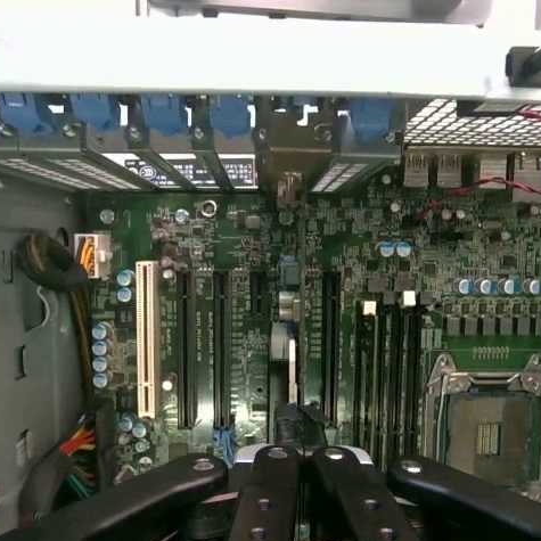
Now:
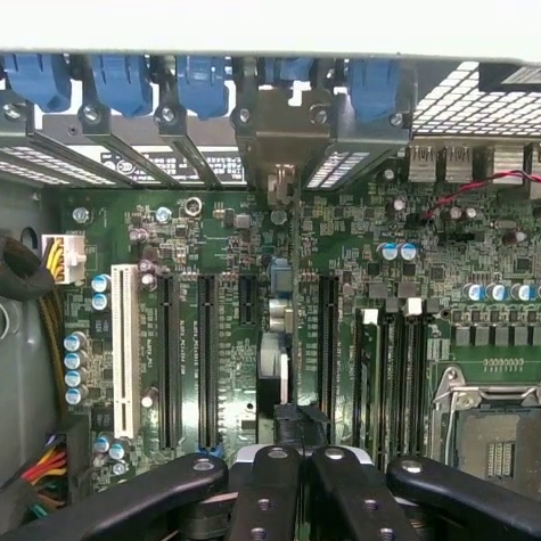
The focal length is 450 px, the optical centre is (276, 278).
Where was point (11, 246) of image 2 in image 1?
[52, 244]
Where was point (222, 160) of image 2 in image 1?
[235, 166]
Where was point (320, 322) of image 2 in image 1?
[324, 314]
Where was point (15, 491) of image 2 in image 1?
[54, 460]
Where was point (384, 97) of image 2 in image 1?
[379, 119]
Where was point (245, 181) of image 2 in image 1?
[256, 186]
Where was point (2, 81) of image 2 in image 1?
[62, 106]
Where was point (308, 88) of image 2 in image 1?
[315, 111]
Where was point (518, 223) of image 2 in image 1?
[504, 224]
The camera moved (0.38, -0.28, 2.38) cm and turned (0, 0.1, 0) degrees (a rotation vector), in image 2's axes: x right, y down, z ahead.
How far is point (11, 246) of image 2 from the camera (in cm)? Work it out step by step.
In image 1: (52, 244)
Lens distortion: small
Corrected for the turn = (52, 244) rotated by (0, -0.1, 0) degrees = (51, 244)
Shift in x = 51 - 11 = 40 px
Pixels from centre = 51 - 276 = -225 px
Depth = (focal length * move right - pixels from centre * move ahead) / shift = (450 * 0.38 - (-225) * 2.38) / 40 = (171 - (-535.5)) / 40 = 706.5 / 40 = 17.7 cm
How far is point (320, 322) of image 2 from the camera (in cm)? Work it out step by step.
In image 1: (324, 314)
Lens distortion: small
Corrected for the turn = (324, 314) rotated by (0, -0.1, 0) degrees = (323, 314)
Shift in y = 314 - 322 = -8 px, too small to triangulate
Depth by eye ≈ 23.2 cm
